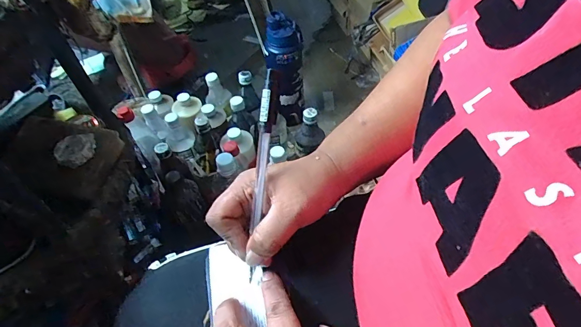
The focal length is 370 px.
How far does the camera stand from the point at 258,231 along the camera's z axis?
0.885 feet

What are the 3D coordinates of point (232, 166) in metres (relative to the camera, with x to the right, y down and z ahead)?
(-0.098, 0.006, 0.620)

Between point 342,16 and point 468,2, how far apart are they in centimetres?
102.7

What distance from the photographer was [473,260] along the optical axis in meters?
0.151

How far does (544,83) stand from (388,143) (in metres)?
0.170

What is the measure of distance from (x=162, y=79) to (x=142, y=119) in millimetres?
329

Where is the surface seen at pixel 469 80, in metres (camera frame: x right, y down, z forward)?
(0.082, -0.038, 0.167)

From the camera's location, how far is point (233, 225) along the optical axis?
283 millimetres

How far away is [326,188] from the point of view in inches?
11.57

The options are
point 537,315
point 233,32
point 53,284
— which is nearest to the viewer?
point 537,315

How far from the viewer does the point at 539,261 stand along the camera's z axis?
0.120 metres

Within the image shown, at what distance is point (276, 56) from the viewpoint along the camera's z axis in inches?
33.27

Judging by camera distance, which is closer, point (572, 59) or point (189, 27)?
point (572, 59)

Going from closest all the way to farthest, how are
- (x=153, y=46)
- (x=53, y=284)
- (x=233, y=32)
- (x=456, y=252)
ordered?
1. (x=456, y=252)
2. (x=53, y=284)
3. (x=153, y=46)
4. (x=233, y=32)

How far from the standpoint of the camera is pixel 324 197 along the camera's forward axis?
29.2cm

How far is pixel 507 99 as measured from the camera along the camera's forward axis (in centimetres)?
14.7

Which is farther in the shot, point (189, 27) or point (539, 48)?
point (189, 27)

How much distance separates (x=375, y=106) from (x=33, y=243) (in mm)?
445

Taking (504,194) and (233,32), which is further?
(233,32)

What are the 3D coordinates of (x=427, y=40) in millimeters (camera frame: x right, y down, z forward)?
(125, -112, 333)

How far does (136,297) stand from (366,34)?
0.925 metres

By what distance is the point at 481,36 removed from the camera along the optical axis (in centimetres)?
17.5

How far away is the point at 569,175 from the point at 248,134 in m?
0.734
